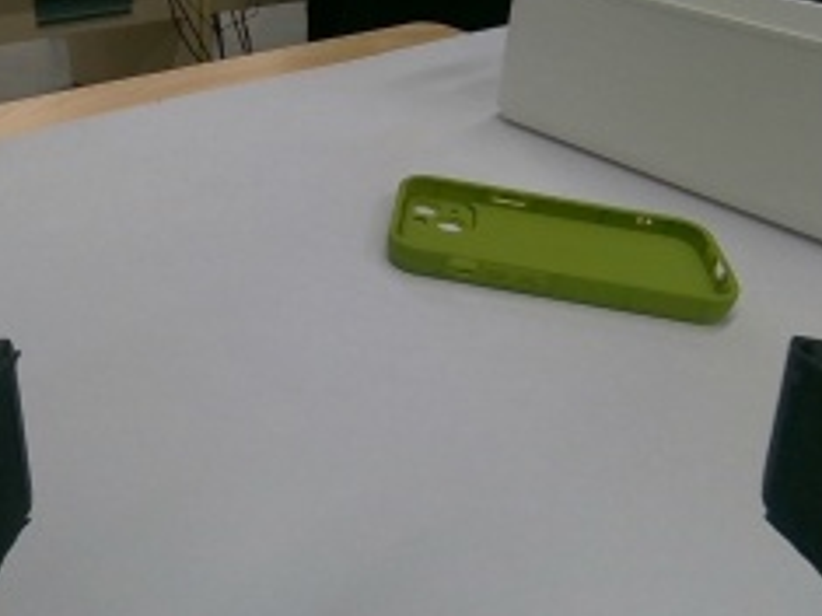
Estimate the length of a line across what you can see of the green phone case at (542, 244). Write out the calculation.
Real size ≈ 15.3 cm
Edge pixels: (395, 220), (732, 277)
Apparent size = √((732 − 395)² + (277 − 220)²) = 342 px
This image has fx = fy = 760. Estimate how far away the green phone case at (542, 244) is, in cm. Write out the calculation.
Distance = focal length × real size ÷ apparent size = 760 × 15.3 ÷ 342 = 34.0 cm
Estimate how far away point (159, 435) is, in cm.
24.3
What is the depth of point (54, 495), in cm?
21.9
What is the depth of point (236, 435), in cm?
24.6
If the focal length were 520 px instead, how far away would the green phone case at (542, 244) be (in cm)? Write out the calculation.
Distance = focal length × real size ÷ apparent size = 520 × 15.3 ÷ 342 = 23.3 cm
